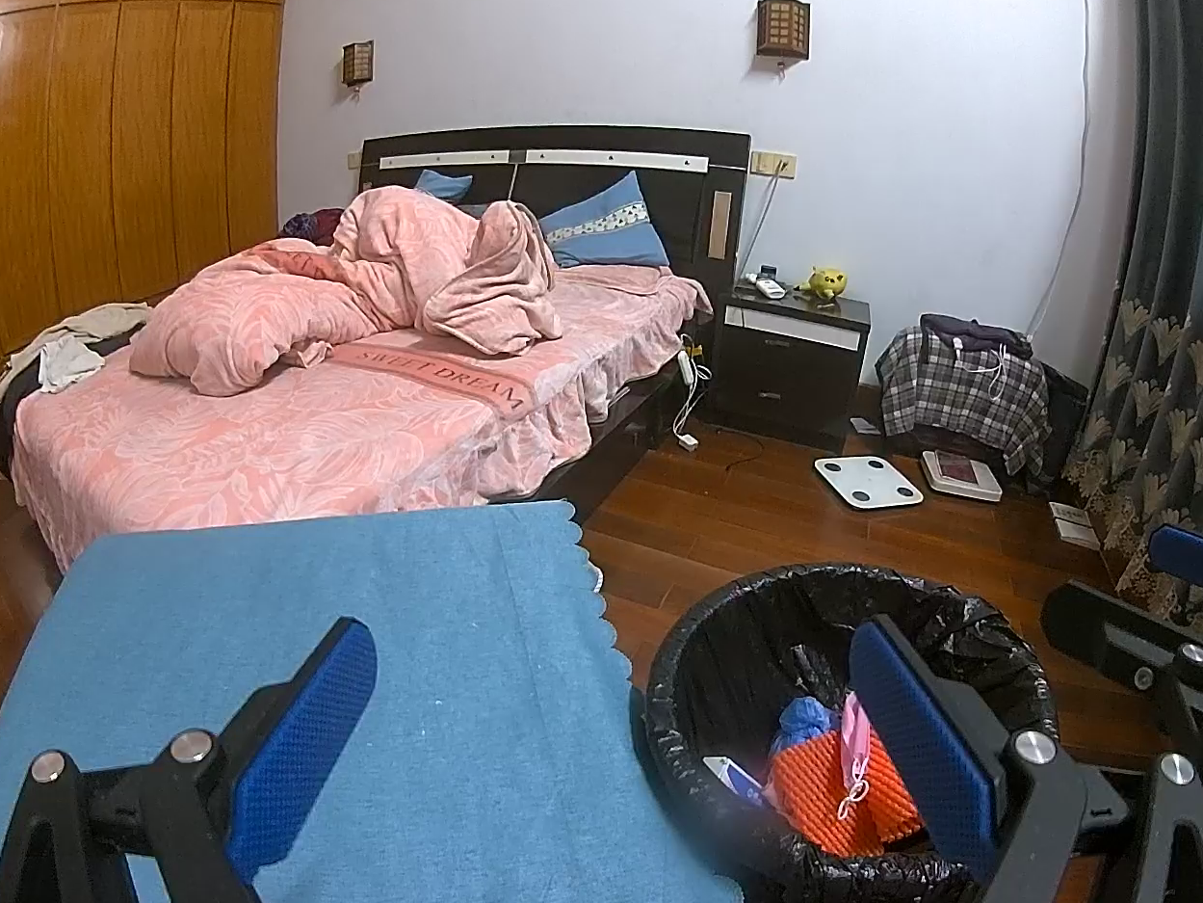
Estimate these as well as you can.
is the dark nightstand seen at (x=789, y=359) thinner than 0.68 m across
Write 1 for yes and 0 for no. 1
Between the dark nightstand seen at (x=789, y=359) and the white scale seen at (x=869, y=481), how far is it? Answer in a sentence. I get 0.48 m.
What is the depth value of the white scale seen at (x=869, y=481)? Answer in a sentence. That's 1.77 m.
